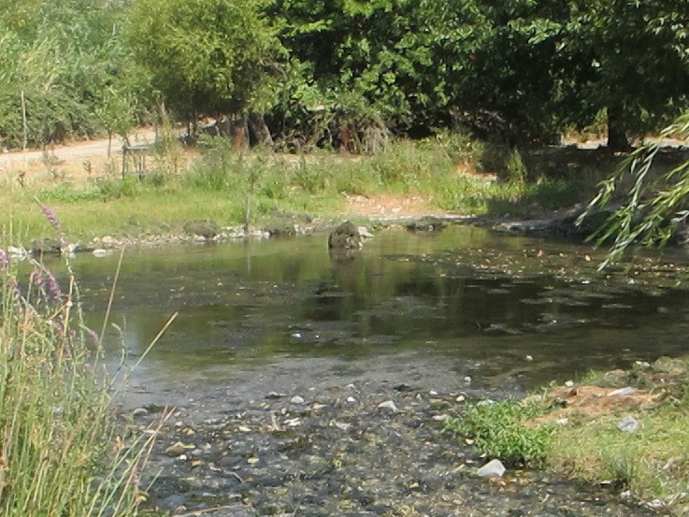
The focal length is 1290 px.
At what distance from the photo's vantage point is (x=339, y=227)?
23996 mm

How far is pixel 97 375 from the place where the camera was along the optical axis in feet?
18.4

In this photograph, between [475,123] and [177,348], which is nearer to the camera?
[177,348]

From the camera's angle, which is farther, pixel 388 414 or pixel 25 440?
pixel 388 414

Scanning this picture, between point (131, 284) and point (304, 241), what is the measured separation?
21.0 feet

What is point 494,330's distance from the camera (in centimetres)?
1470

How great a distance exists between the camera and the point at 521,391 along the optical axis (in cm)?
1134

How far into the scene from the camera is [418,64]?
33901 millimetres

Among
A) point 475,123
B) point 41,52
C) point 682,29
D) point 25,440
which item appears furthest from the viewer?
point 475,123

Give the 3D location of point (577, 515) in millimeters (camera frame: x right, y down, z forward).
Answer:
(1410, 1555, 7723)

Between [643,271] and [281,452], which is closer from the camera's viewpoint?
[281,452]

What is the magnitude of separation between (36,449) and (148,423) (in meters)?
6.79

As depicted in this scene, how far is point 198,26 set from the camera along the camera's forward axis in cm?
3191

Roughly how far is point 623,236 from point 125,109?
13.4ft

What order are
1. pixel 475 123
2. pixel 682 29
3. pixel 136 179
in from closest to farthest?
pixel 682 29 → pixel 136 179 → pixel 475 123

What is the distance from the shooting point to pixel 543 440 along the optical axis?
8.95 m

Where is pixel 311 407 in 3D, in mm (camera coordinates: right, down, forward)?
(-278, 1264, 10932)

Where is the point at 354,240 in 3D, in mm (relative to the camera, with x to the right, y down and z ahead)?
(182, -300, 23030)

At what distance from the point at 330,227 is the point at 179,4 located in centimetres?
837

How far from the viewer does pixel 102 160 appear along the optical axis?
3151 centimetres

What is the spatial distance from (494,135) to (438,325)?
19.2m

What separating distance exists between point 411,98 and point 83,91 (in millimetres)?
23247

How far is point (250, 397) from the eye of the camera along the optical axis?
37.7ft
